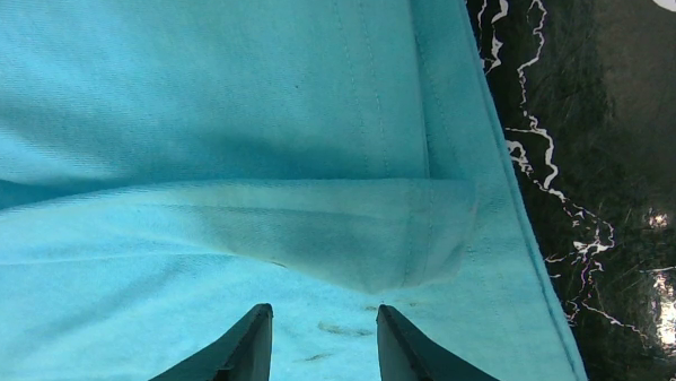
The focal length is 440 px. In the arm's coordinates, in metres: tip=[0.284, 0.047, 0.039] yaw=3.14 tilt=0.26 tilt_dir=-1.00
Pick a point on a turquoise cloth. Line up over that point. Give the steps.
Turquoise cloth: pixel (192, 153)
Going straight down, the gripper lands at: (332, 268)
Offset right in the picture ~ -0.047 m
Offset up in the picture ~ 0.045 m
Picture right, in the arm's axes = (cos(yaw), sin(yaw)) = (cos(3.14), sin(3.14)) = (-1.000, 0.002)
Picture up, in the arm's axes = (-sin(yaw), cos(yaw)) = (-0.002, -1.000)
Move = offset right * picture right + offset up * picture up = -0.047 * (-1.000, 0.002) + 0.045 * (-0.002, -1.000) = (0.047, -0.045) m
Goal = tip + move = (0.284, 0.047) + (0.047, -0.045) = (0.331, 0.002) m
Distance to move = sqrt(0.047**2 + (-0.045)**2) = 0.065 m
Lined up before moving (within 0.02 m)? 0.065 >= 0.02, so no
